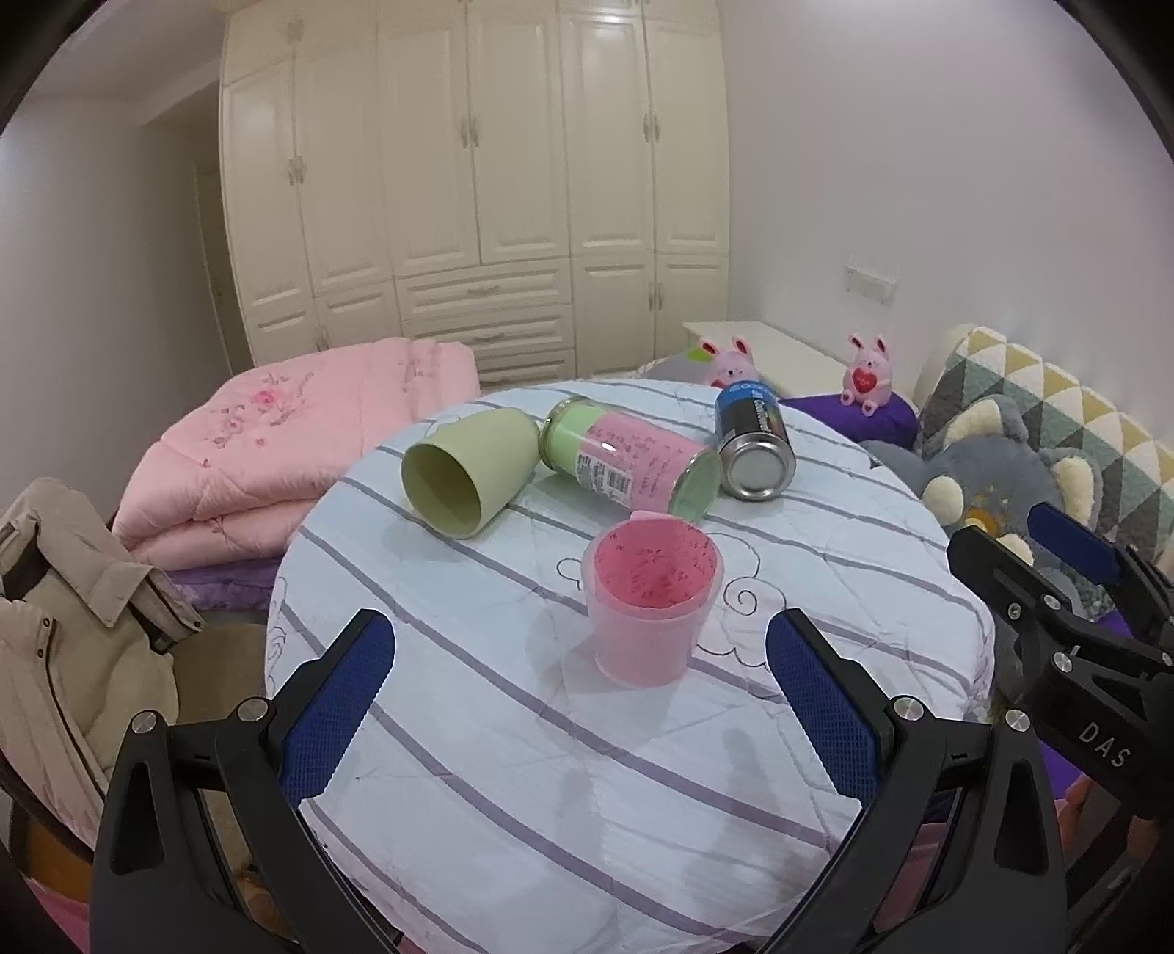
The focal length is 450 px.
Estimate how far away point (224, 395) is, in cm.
104.3
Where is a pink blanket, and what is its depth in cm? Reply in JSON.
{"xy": [230, 481], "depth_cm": 70.9}
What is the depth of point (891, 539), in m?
0.289
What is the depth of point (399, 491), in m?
0.379
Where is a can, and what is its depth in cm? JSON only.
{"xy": [756, 452], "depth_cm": 32.1}
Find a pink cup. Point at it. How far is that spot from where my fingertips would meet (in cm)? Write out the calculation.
Where the fingertips would meet: pixel (576, 601), depth ≈ 13.1 cm
Pink cup: pixel (654, 571), depth ≈ 23.1 cm
Ahead = object depth - fingertip depth = 23.1 - 13.1 = 10.0 cm
Right of the fingertips ≈ 4.0 cm
Down from the fingertips ≈ 1.1 cm
Distance = √(ahead² + right² + down²) = √(10.0² + 4.0² + 1.1²) = 10.8 cm
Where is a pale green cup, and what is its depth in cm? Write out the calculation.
Position in the image: (458, 498)
Edge pixels: (419, 513), (523, 413)
Size in the image = √((523 - 419)² + (513 - 413)²) = 144 px
True size ≈ 11.5 cm
Distance = focal length × true size / size in the image = 450 × 11.5 / 144 = 35.9 cm
